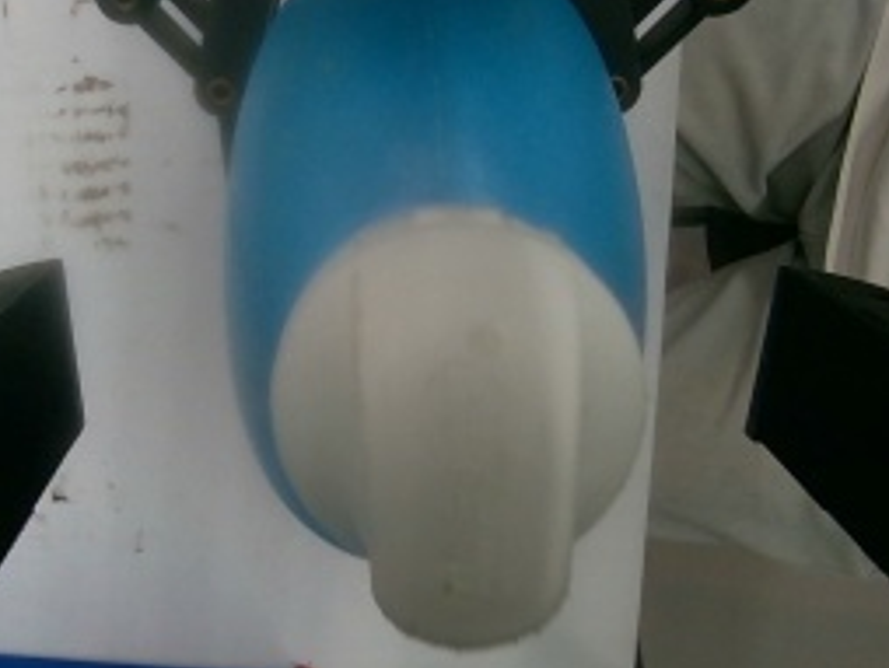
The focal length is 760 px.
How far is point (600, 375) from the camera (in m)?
0.056
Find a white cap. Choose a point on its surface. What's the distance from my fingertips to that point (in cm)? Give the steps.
Where the fingertips would meet: pixel (401, 320), depth: about 11.4 cm
White cap: pixel (463, 372), depth: about 5.1 cm
Forward = object depth - fingertip depth = 5.1 - 11.4 = -6.3 cm
Right of the fingertips: about -0.1 cm
Down from the fingertips: about -0.1 cm
Distance = sqrt(forward^2 + right^2 + down^2) = sqrt((-6.3)^2 + (-0.1)^2 + (-0.1)^2) = 6.3 cm
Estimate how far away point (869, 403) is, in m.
0.092
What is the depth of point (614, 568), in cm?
32.6
